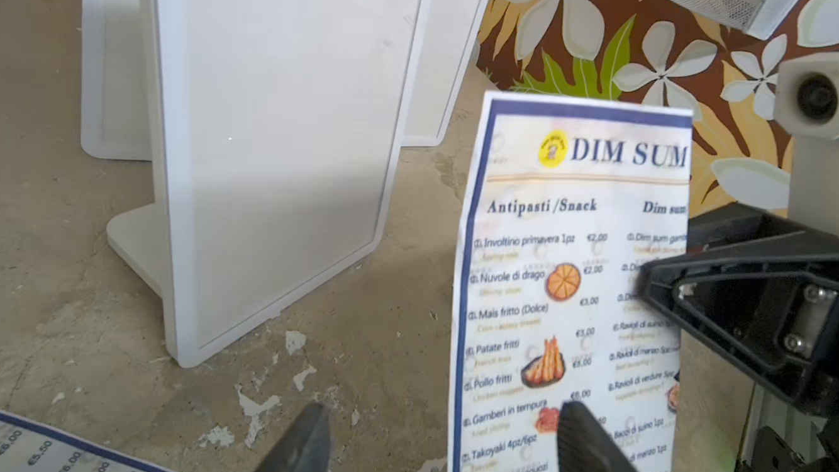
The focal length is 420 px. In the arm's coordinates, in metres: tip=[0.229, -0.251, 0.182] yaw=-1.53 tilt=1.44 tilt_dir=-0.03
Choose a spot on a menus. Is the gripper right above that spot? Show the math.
Menus: pixel (577, 193)
Going straight down, the gripper lands: below the image
Error right in the image ≈ 0.042 m
Error up in the image ≈ 0.081 m
Image right, in the arm's axes = (cos(yaw), sin(yaw)) = (cos(-1.53), sin(-1.53)) = (0.041, -0.999)
Image up, in the arm's axes = (-sin(yaw), cos(yaw)) = (0.999, 0.041)
Move = error right × image right + error up × image up = 0.042 × (0.041, -0.999) + 0.081 × (0.999, 0.041) = (0.083, -0.039) m
Goal = tip + move = (0.229, -0.251) + (0.083, -0.039) = (0.312, -0.290) m
Distance to move = √(0.083² + (-0.039)²) = 0.092 m
Lined up (within 0.02 m)? 0.092 ≥ 0.02, so no
